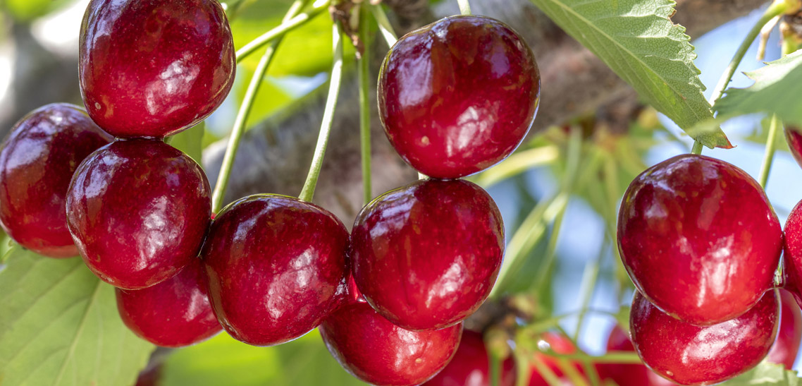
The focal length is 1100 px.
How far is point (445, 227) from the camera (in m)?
0.15
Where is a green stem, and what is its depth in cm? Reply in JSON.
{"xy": [364, 104], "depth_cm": 18.1}
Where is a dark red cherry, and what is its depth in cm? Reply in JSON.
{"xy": [699, 238], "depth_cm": 14.6}
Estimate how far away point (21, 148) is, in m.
0.17
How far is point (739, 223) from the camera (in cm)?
14.7
